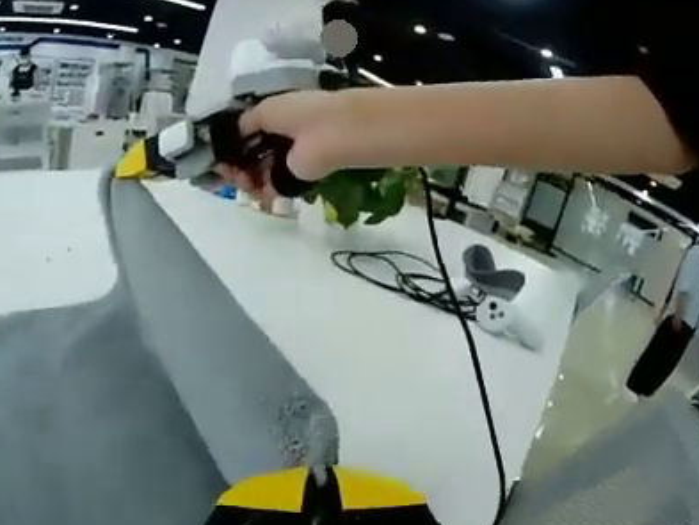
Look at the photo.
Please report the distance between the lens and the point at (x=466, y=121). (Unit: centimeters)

20.4 cm

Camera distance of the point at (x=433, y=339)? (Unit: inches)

21.0 in

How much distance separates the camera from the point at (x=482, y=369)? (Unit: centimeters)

48.6 cm

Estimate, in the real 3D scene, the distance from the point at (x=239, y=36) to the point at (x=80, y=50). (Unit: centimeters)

338.0 cm

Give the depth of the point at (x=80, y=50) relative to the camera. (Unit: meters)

3.986 m

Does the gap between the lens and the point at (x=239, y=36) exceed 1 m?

Yes

